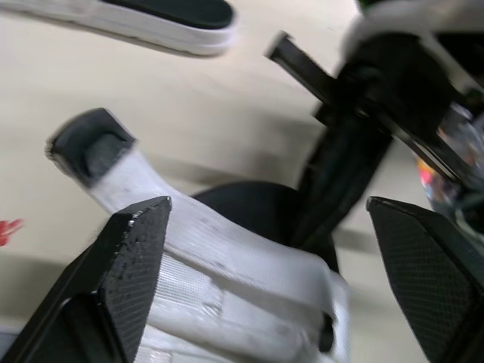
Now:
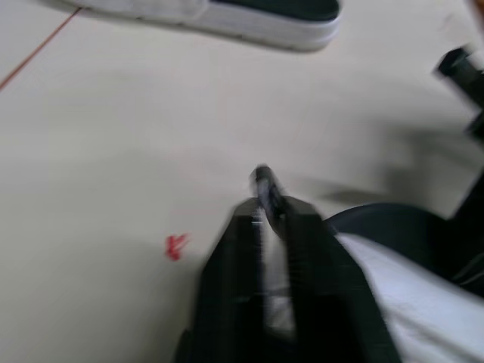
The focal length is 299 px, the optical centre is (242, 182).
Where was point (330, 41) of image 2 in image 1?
[226, 48]
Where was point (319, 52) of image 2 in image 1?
[215, 58]
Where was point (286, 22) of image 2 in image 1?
[177, 25]
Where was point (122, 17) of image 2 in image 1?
[6, 9]
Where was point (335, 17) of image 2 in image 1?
[228, 25]
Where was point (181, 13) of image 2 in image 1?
[71, 11]
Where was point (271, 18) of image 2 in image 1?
[162, 21]
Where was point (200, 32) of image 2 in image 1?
[93, 31]
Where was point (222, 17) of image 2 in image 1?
[114, 18]
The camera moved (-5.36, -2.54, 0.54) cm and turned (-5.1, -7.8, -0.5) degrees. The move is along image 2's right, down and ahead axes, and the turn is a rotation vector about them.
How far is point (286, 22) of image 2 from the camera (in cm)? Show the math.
Match in image 1: (177, 25)
Lens distortion: small
Corrected for the turn = (177, 25) rotated by (5.1, 7.8, 0.5) degrees = (218, -7)
Parallax in x = 218 - 286 = -68 px
Pixels from centre = 218 - 242 = -24 px
Depth = (focal length * move right - pixels from centre * move ahead) / parallax = (299 * (-5.36) - (-24) * 0.54) / (-68) = (-1602.64 - (-12.96)) / (-68) = -1589.68 / (-68) = 23.4 cm
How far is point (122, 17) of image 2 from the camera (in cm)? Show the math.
Match in image 1: (6, 9)
Lens distortion: small
Corrected for the turn = (6, 9) rotated by (5.1, 7.8, 0.5) degrees = (57, -12)
Parallax in x = 57 - 122 = -65 px
Pixels from centre = 57 - 242 = -185 px
Depth = (focal length * move right - pixels from centre * move ahead) / parallax = (299 * (-5.36) - (-185) * 0.54) / (-65) = (-1602.64 - (-99.9)) / (-65) = -1502.74 / (-65) = 23.1 cm
